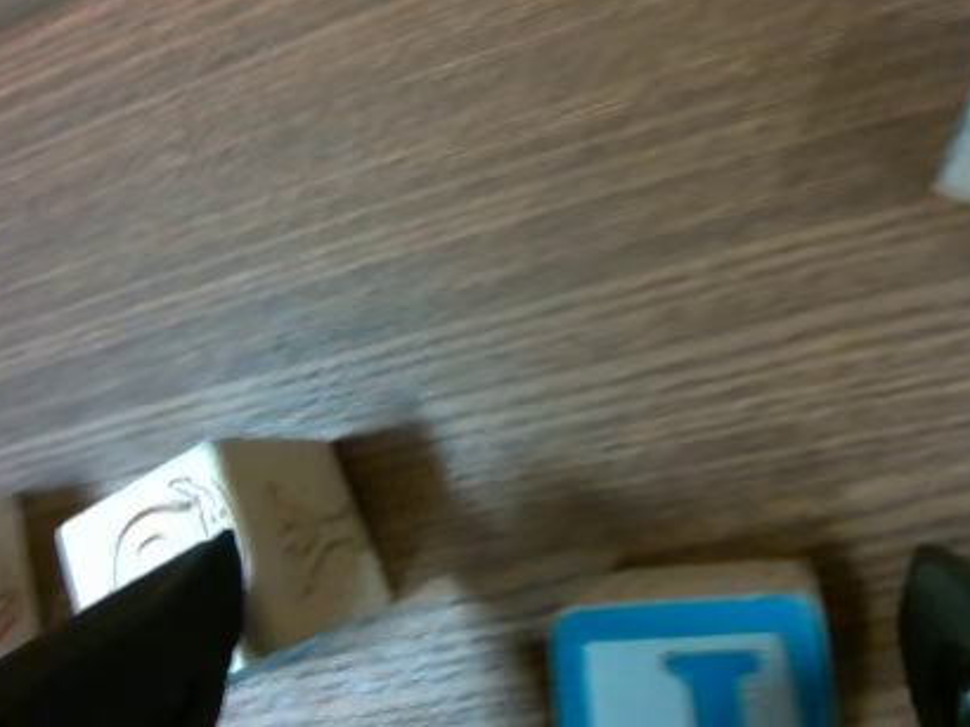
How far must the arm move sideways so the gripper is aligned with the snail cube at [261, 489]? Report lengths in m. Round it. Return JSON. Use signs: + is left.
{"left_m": 0.04}

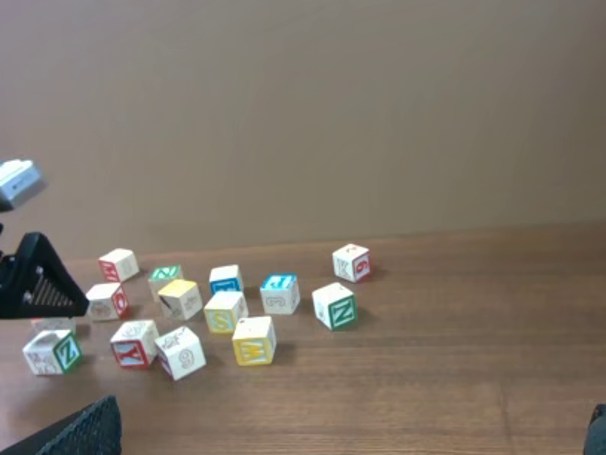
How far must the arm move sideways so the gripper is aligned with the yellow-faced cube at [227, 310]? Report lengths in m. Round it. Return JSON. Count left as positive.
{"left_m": 0.12}

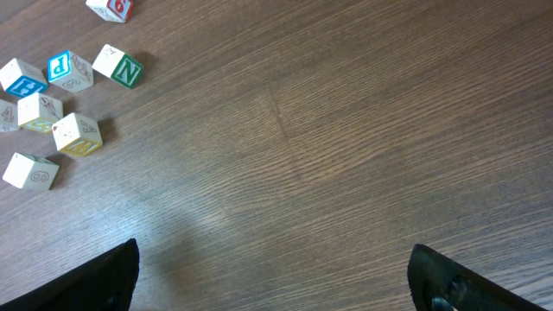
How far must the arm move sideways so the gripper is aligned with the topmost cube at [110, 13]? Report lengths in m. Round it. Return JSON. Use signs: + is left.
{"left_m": 0.19}

